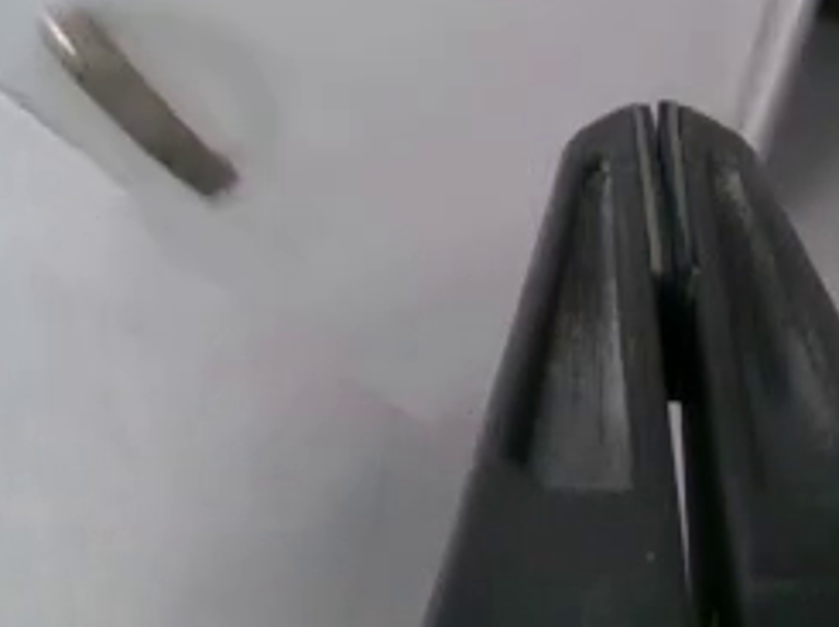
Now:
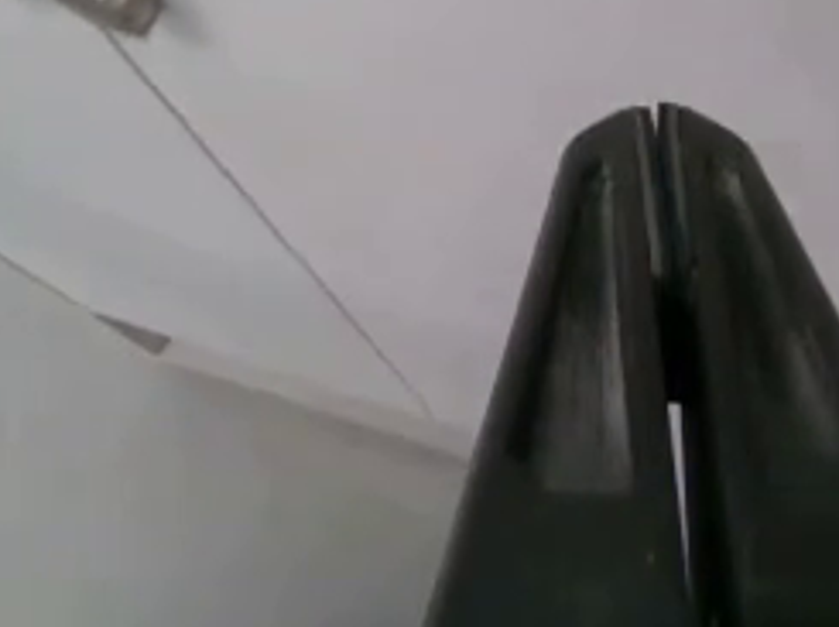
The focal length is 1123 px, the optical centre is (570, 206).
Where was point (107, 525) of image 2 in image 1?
[111, 338]
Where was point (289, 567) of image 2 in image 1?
[272, 353]
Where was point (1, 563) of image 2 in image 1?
[21, 380]
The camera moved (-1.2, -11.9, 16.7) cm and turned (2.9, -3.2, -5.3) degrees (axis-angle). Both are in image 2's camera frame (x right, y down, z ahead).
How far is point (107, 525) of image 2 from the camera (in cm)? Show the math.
In image 1: (111, 338)
Lens distortion: small
Without the rotation = (111, 338) rotated by (-2.9, 3.2, 5.3) degrees = (167, 353)
Shift in y = 353 − 525 = -172 px
Pixels from centre = 353 − 206 = 147 px
Depth = (focal length × move down − pixels from centre × move ahead) ÷ shift = (1123 × (-11.9) − 147 × 16.7) ÷ (-172) = (-13363.7 − 2454.9) ÷ (-172) = -15818.6 ÷ (-172) = 92.0 cm
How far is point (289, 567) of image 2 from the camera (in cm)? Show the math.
In image 1: (272, 353)
Lens distortion: small
Without the rotation = (272, 353) rotated by (-2.9, 3.2, 5.3) degrees = (321, 384)
Shift in y = 384 − 567 = -183 px
Pixels from centre = 384 − 206 = 178 px
Depth = (focal length × move down − pixels from centre × move ahead) ÷ shift = (1123 × (-11.9) − 178 × 16.7) ÷ (-183) = (-13363.7 − 2972.6) ÷ (-183) = -16336.3 ÷ (-183) = 89.3 cm
